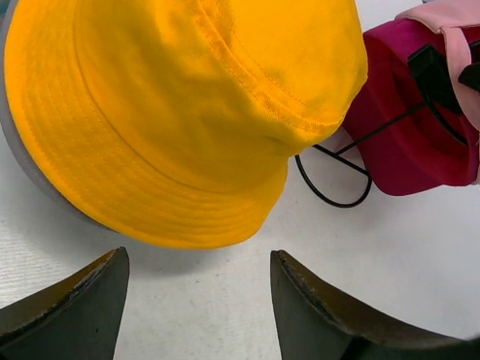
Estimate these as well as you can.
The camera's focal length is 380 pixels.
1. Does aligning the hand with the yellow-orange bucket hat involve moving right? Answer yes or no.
No
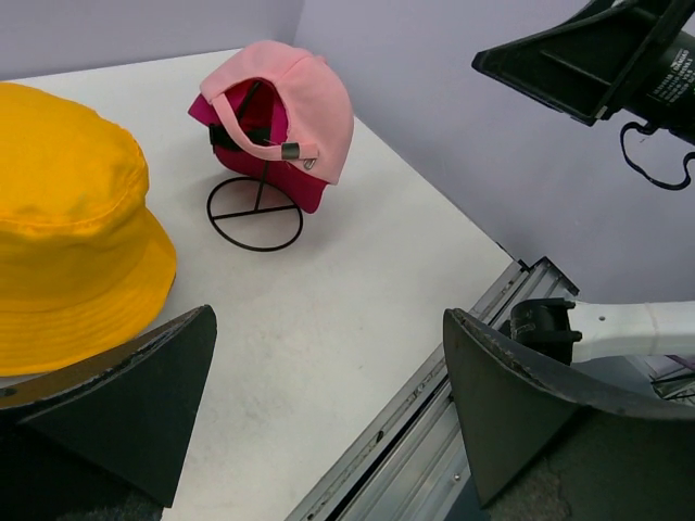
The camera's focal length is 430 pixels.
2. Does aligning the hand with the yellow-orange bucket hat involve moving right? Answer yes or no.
No
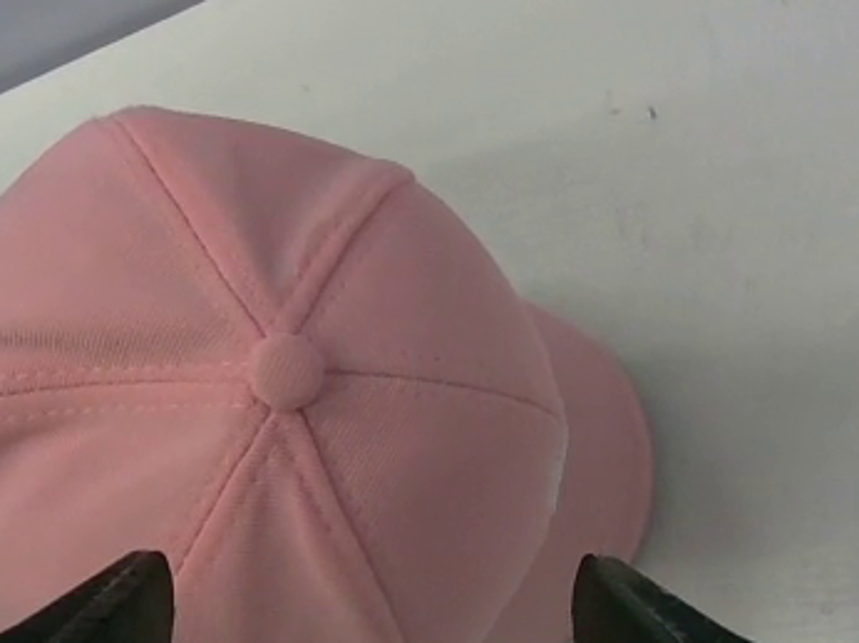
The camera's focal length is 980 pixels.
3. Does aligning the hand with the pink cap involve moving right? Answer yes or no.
No
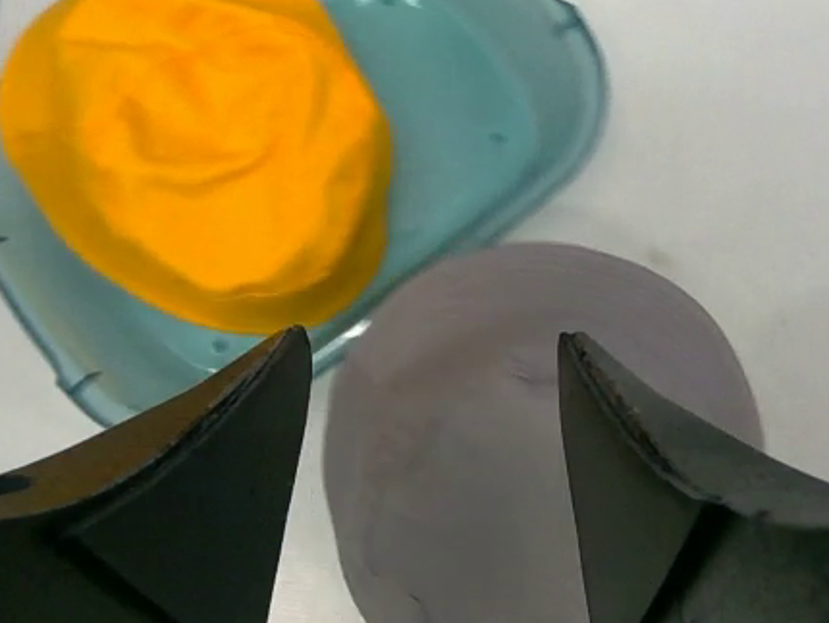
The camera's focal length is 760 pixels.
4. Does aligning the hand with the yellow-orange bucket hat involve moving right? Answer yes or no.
No
